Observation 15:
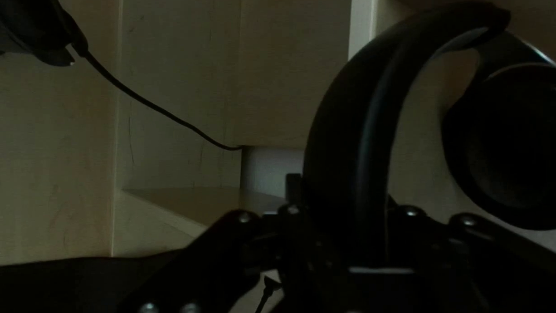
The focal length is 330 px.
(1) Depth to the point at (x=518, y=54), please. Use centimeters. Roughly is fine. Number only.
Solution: 18
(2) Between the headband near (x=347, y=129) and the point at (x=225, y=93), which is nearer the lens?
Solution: headband near (x=347, y=129)
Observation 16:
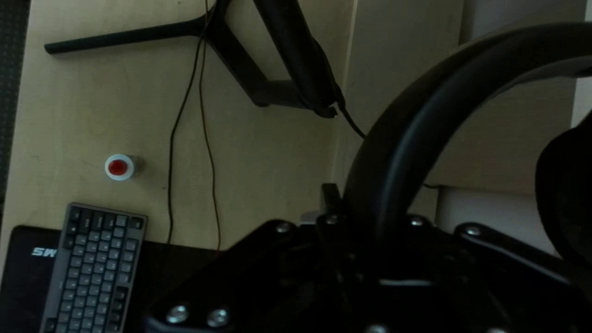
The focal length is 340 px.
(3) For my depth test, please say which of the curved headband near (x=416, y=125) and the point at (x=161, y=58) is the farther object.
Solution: point at (x=161, y=58)
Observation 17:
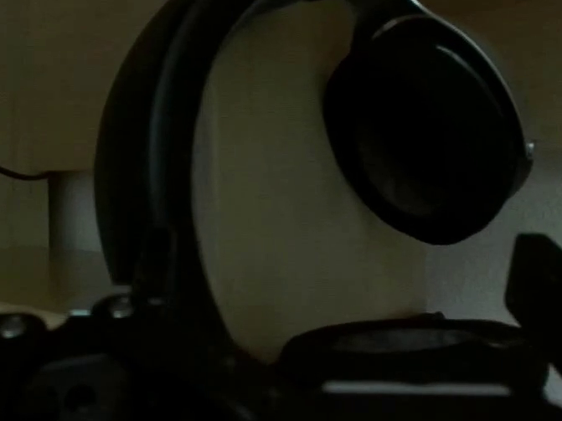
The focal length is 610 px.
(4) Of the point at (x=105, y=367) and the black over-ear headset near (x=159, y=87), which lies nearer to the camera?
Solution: point at (x=105, y=367)
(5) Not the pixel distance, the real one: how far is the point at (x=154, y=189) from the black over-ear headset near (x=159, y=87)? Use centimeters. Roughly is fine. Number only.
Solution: 3
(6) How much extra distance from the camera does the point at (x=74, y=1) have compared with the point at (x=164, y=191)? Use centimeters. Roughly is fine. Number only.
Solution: 47
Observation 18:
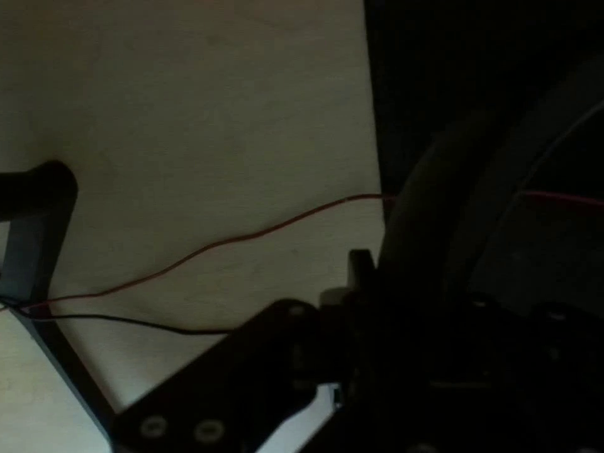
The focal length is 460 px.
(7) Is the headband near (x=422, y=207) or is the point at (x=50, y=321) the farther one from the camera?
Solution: point at (x=50, y=321)
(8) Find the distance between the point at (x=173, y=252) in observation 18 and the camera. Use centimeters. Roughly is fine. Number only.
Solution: 41
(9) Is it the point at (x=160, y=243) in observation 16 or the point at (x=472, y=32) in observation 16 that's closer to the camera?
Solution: point at (x=160, y=243) in observation 16
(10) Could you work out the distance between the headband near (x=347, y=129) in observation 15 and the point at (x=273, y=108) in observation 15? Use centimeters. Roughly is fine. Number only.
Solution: 49
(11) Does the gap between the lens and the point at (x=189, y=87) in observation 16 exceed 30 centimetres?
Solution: yep
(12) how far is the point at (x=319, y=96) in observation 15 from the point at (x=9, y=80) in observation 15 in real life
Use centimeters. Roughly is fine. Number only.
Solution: 45
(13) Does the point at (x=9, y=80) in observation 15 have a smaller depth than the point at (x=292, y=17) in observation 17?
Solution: nope
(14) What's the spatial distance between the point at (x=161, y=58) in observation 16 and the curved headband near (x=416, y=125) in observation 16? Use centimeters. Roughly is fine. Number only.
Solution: 61
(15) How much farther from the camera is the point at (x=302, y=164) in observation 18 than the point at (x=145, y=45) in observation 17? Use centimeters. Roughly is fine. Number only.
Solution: 15
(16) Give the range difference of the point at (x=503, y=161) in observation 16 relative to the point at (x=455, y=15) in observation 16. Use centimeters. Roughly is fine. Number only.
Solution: -17
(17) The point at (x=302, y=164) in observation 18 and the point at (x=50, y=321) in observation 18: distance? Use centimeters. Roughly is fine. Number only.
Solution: 36
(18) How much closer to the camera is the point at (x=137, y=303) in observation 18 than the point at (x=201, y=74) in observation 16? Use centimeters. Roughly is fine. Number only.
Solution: 19
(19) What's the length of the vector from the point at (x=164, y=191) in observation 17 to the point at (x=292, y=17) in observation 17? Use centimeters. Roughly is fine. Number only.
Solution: 13
